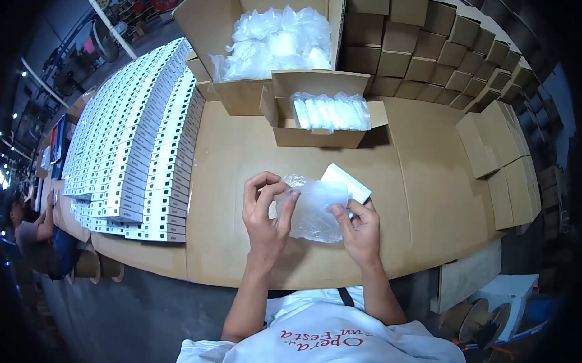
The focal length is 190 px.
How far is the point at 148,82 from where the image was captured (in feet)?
1.331

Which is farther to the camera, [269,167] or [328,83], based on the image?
[269,167]

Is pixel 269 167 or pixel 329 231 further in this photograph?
pixel 269 167

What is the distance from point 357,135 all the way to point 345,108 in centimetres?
9.6

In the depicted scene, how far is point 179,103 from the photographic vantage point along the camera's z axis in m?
0.473

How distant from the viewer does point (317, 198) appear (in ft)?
1.003

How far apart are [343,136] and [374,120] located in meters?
0.109

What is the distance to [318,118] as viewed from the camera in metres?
0.417

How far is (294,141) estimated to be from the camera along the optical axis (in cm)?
49.3

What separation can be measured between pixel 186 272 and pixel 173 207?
0.601 ft

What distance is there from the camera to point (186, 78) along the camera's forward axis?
0.503 metres

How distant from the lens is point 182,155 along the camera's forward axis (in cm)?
45.8

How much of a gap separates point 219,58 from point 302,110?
25.4 cm

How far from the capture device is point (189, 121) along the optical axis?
0.488 meters

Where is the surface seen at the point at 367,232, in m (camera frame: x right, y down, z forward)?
(0.119, 0.080, 0.276)

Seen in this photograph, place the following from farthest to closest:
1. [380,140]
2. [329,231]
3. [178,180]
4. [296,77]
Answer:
[380,140]
[178,180]
[296,77]
[329,231]

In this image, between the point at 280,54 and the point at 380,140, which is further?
the point at 380,140

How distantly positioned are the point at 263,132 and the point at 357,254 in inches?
15.13

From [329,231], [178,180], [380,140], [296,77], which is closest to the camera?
[329,231]

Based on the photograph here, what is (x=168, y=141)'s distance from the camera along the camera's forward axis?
0.441 meters

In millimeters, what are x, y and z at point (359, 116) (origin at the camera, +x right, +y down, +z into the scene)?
(159, -150, 407)

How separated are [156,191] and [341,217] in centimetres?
43.7

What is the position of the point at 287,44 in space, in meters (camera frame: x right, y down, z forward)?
(-0.009, -0.348, 0.396)
